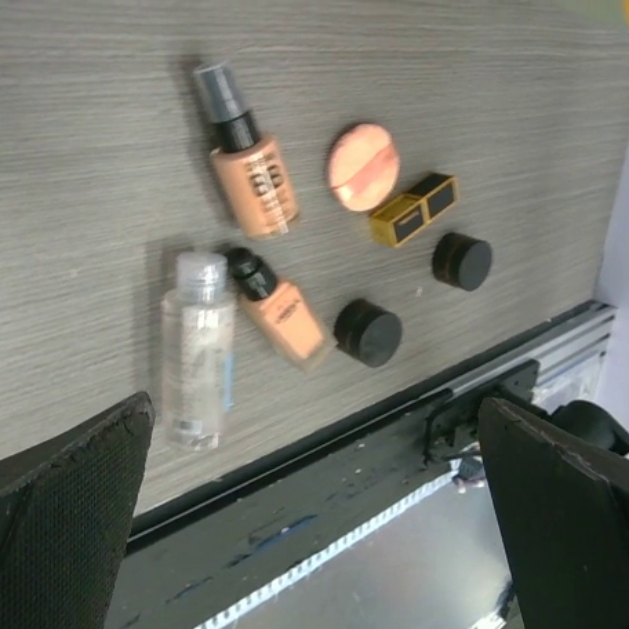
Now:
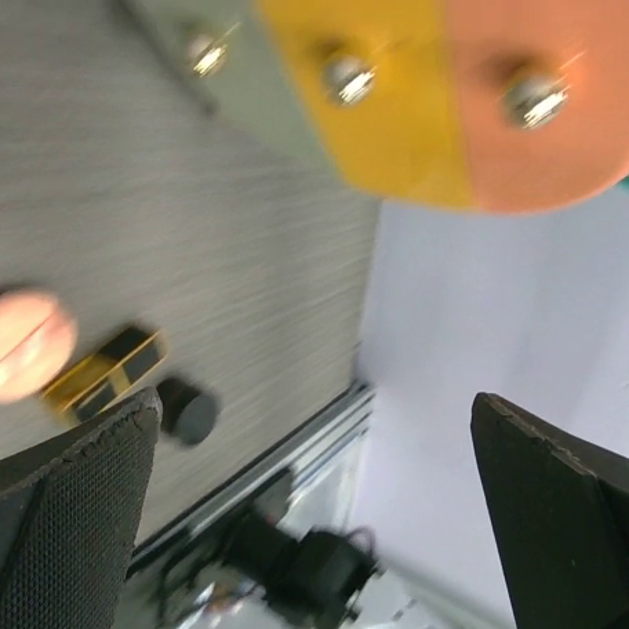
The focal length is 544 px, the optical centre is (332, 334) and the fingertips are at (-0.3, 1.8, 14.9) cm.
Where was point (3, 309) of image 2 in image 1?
[360, 133]
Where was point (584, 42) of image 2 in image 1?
out of view
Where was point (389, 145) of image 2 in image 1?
out of view
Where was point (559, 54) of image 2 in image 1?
out of view
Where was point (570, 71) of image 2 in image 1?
out of view
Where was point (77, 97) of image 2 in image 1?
out of view
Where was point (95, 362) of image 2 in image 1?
[406, 199]
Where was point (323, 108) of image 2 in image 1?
out of view
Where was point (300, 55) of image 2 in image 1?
out of view
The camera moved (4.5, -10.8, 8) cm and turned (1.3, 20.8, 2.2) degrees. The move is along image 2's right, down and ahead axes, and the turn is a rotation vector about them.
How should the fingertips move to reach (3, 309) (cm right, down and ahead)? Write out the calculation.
Same point in image 1: (360, 133)
Lens distortion: small
With the camera's turn undone = (360, 133) rotated by (-1.3, -20.8, -2.2) degrees = (149, 140)
Parallax in y = 140 − 309 = -169 px
Pixels from centre = 140 − 334 = -194 px
Depth = (focal length × move down − pixels from centre × move ahead) / parallax = (544 × (-10.8) − (-194) × 8) / (-169) = (-5875.2 − (-1552)) / (-169) = -4323.2 / (-169) = 25.6 cm
Right of the camera ≈ -15.7 cm
Down from the camera ≈ -1.2 cm
Offset = (right, down, depth) − fingertips = (-15.7, -1.2, 25.6) − (-0.3, 1.8, 14.9) = (-15.4, -3.0, 10.7) cm
Between the fingers? no
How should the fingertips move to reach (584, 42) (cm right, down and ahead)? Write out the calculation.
Same point in image 1: out of view, so can't triangulate
Estimated depth ≈ 17.0 cm
Right of the camera ≈ 8.0 cm
Down from the camera ≈ -9.3 cm
Offset = (right, down, depth) − fingertips = (8.0, -9.3, 17.0) − (-0.3, 1.8, 14.9) = (8.3, -11.1, 2.1) cm
Between the fingers? no
